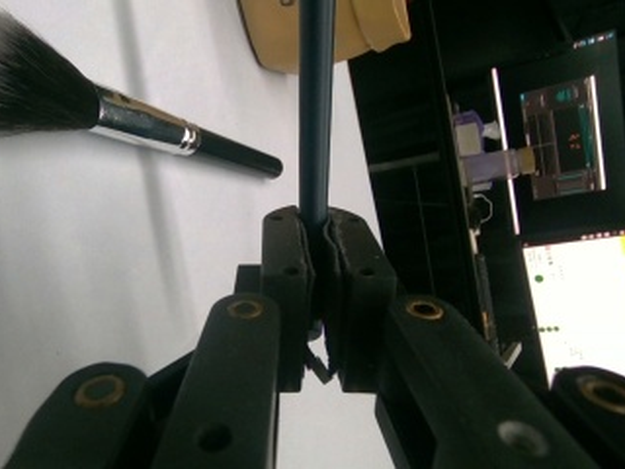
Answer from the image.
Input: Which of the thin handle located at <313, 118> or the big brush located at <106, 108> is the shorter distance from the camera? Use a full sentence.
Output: Comparing how far the thin handle located at <313, 118> and the big brush located at <106, 108> are from the camera, the nearer is the thin handle.
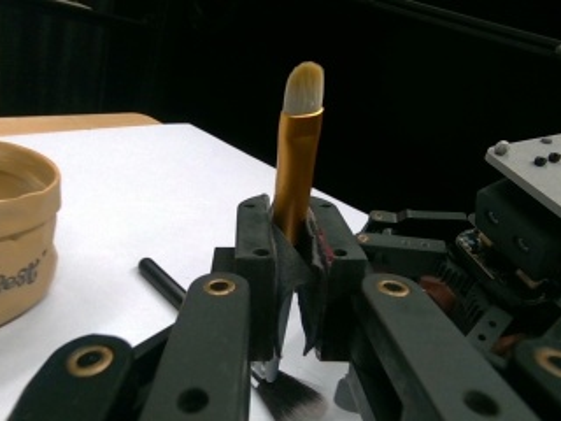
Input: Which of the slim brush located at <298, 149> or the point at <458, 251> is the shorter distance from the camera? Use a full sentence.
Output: Comparing how far the slim brush located at <298, 149> and the point at <458, 251> are from the camera, the nearer is the slim brush located at <298, 149>.
